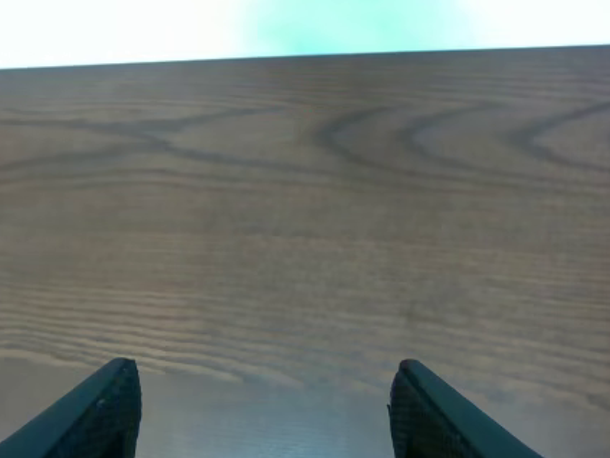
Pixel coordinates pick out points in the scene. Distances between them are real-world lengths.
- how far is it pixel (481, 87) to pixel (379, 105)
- About 106mm apart.
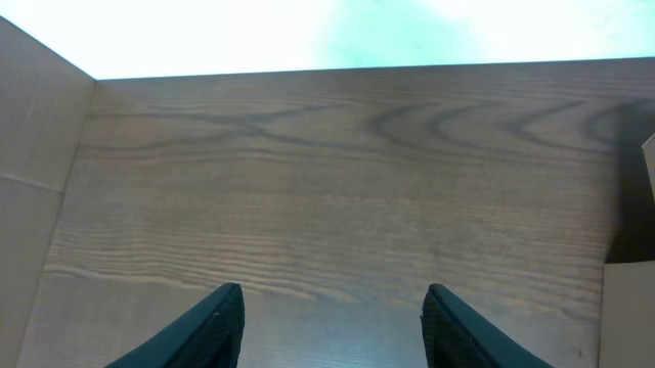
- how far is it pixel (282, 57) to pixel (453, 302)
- About 505mm apart.
